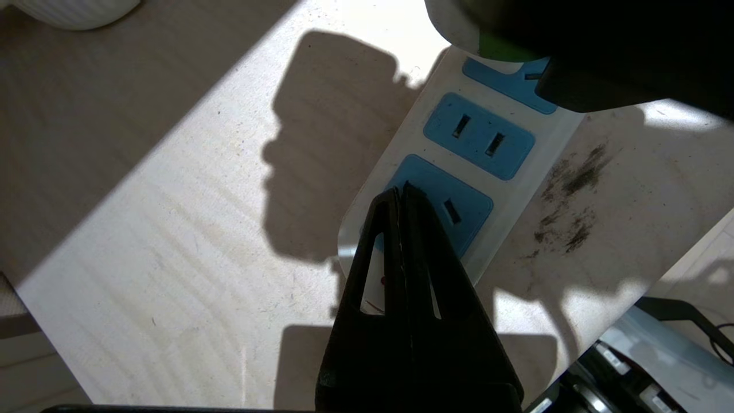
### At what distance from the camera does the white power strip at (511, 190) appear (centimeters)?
Looks like 12.3 cm.

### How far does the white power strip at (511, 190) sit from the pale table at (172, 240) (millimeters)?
156 mm or so.

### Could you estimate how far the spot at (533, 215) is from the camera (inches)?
Around 5.9 in.

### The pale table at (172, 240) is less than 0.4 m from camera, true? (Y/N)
Y.

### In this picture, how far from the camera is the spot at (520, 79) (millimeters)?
It's roughly 126 mm from the lens.

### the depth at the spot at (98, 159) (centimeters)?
About 19.6 cm.

